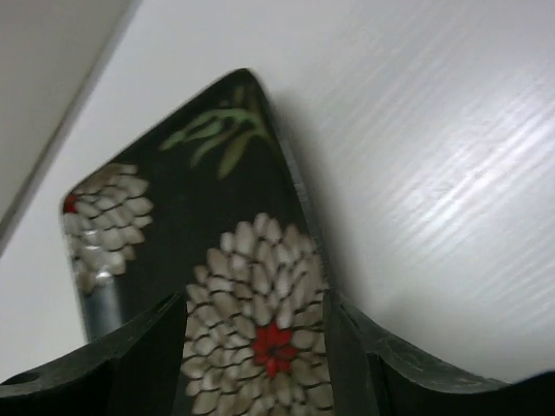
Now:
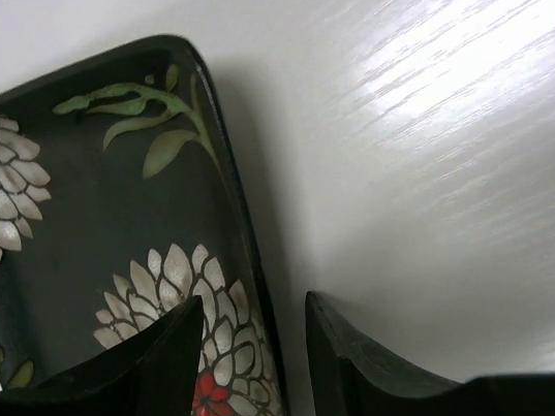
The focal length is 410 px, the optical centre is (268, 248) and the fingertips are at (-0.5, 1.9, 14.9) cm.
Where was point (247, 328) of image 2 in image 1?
[303, 265]
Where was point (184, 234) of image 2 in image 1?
[248, 210]
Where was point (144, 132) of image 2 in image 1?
[220, 145]
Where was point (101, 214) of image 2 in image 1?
[187, 220]
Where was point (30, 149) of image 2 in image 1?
[140, 186]
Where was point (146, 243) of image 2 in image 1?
[220, 229]
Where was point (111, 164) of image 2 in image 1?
[195, 179]
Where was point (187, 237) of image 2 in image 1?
[250, 212]
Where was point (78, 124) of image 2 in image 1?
[174, 154]
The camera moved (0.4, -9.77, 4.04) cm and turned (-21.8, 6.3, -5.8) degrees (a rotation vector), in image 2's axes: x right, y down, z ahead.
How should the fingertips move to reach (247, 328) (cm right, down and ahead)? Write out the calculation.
Match in image 1: (303, 265)
Lens distortion: small
Corrected for the turn = (303, 265) rotated by (21.8, -6.3, 5.8) degrees = (264, 105)
Parallax in y = 105 - 328 = -223 px
Pixels from centre = 105 - 248 = -143 px
Depth = (focal length · move down - pixels from centre · move ahead) / parallax = (410 · (-9.77) - (-143) · 4.04) / (-223) = (-4005.7 - (-577.72)) / (-223) = -3427.98 / (-223) = 15.4 cm
Right of the camera = (x - centre x) · depth / focal length = (247 - 268) · 15.4 / 410 = -0.8 cm
Down from the camera = (y - centre y) · depth / focal length = (328 - 248) · 15.4 / 410 = 3.0 cm
Offset = (right, down, depth) - fingertips = (-0.8, 3.0, 15.4) - (-0.5, 1.9, 14.9) = (-0.3, 1.1, 0.5) cm
Between the fingers? maybe
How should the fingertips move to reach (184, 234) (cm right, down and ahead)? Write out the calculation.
Match in image 1: (248, 210)
Lens distortion: small
Corrected for the turn = (248, 210) rotated by (21.8, -6.3, 5.8) degrees = (210, 32)
Parallax in y = 32 - 234 = -202 px
Pixels from centre = 32 - 248 = -216 px
Depth = (focal length · move down - pixels from centre · move ahead) / parallax = (410 · (-9.77) - (-216) · 4.04) / (-202) = (-4005.7 - (-872.64)) / (-202) = -3133.06 / (-202) = 15.5 cm
Right of the camera = (x - centre x) · depth / focal length = (184 - 268) · 15.5 / 410 = -3.2 cm
Down from the camera = (y - centre y) · depth / focal length = (234 - 248) · 15.5 / 410 = -0.5 cm
Offset = (right, down, depth) - fingertips = (-3.2, -0.5, 15.5) - (-0.5, 1.9, 14.9) = (-2.7, -2.4, 0.6) cm
Between the fingers? no
